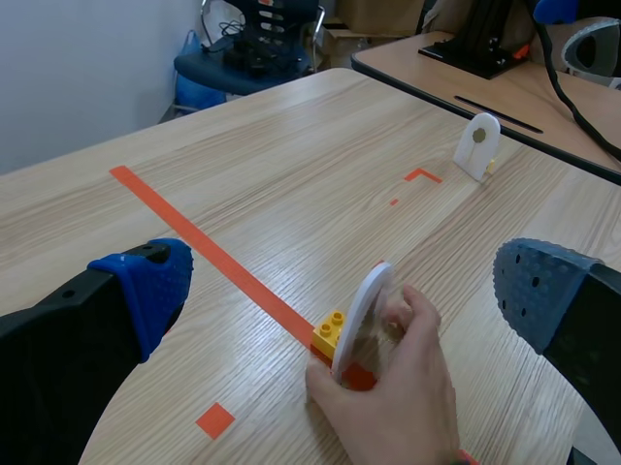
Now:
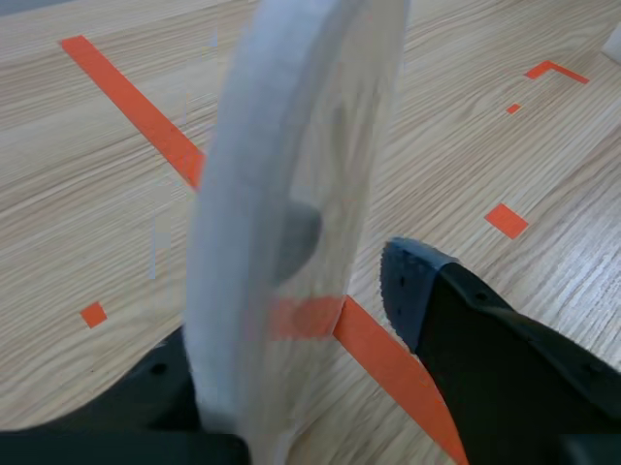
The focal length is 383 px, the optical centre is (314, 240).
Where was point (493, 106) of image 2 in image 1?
[382, 200]
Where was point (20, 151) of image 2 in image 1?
[105, 243]
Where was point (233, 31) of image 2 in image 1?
[220, 157]
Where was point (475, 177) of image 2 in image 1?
[368, 245]
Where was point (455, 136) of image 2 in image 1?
[358, 221]
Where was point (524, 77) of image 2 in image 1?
[403, 180]
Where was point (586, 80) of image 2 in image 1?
[440, 181]
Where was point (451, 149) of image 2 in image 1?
[355, 229]
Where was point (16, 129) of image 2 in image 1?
[98, 229]
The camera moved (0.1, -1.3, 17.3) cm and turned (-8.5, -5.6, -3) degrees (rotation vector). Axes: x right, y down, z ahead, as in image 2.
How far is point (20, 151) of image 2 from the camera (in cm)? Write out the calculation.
Match in image 1: (105, 243)
Lens distortion: small
Without the rotation = (105, 243) rotated by (8.5, 5.6, 3) degrees = (151, 177)
Disparity in x = 151 - 20 = 131 px
Pixels from centre = 151 - 314 = -163 px
Depth = (focal length · move right - pixels from centre · move ahead) / disparity = (383 · 0.1 - (-163) · 17.3) / 131 = (38.3 - (-2819.9)) / 131 = 2858.2 / 131 = 21.8 cm
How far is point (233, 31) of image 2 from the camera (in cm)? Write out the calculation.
Match in image 1: (220, 157)
Lens distortion: small
Without the rotation = (220, 157) rotated by (8.5, 5.6, 3) degrees = (262, 93)
Disparity in y = 93 - 31 = 62 px
Pixels from centre = 93 - 240 = -147 px
Depth = (focal length · move down - pixels from centre · move ahead) / disparity = (383 · (-1.3) - (-147) · 17.3) / 62 = (-497.9 - (-2543.1)) / 62 = 2045.2 / 62 = 33.0 cm
